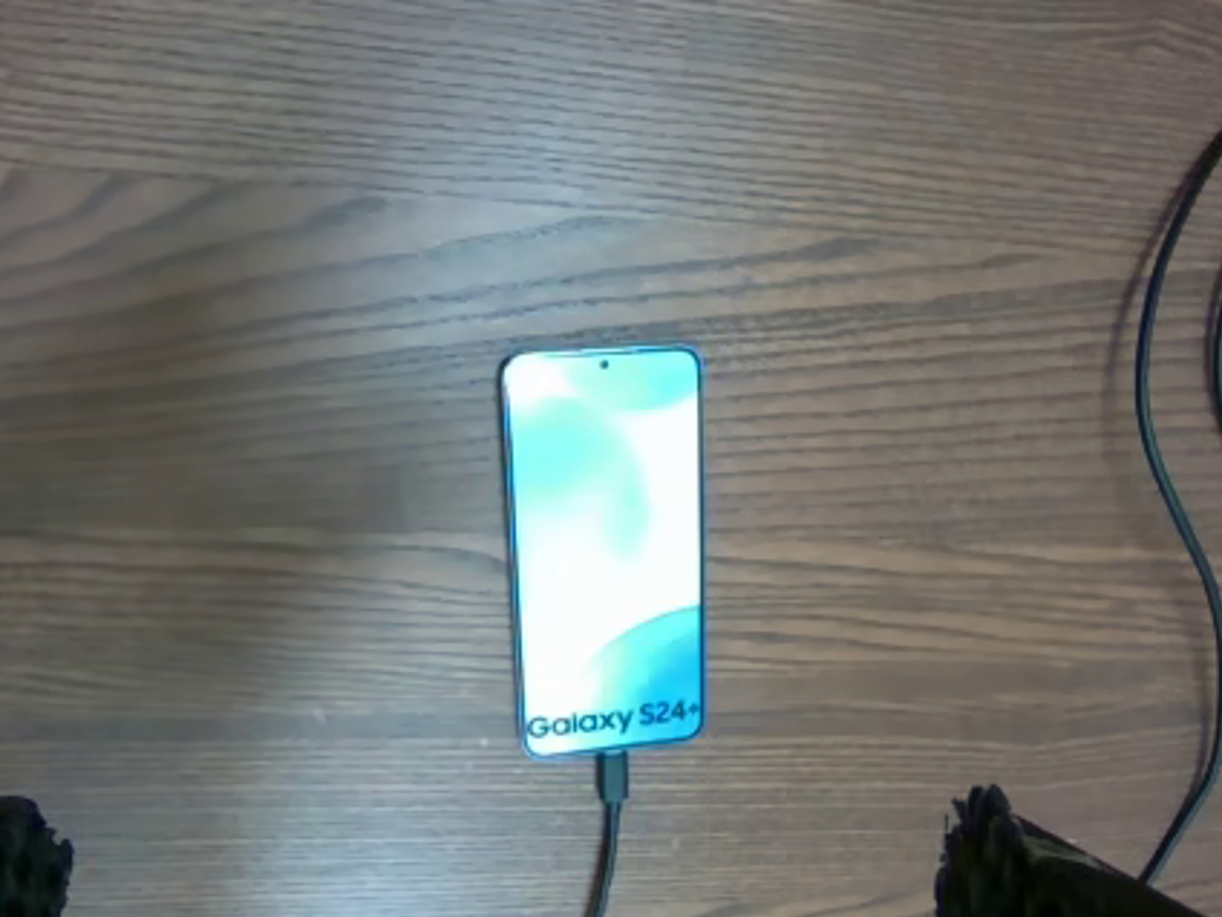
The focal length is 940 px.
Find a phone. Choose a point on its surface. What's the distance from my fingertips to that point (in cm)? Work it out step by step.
Where the fingertips would meet: pixel (503, 852), depth ~ 9.5 cm
Phone: pixel (603, 405), depth ~ 34.5 cm
Ahead = object depth - fingertip depth = 34.5 - 9.5 = 25.0 cm
Right of the fingertips ~ 3.4 cm
Down from the fingertips ~ -7.6 cm
Total distance = sqrt(ahead**2 + right**2 + down**2) = sqrt(25.0**2 + 3.4**2 + (-7.6)**2) = 26.3 cm
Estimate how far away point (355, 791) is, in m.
0.369
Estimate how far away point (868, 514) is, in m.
0.383
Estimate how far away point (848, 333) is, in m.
0.365
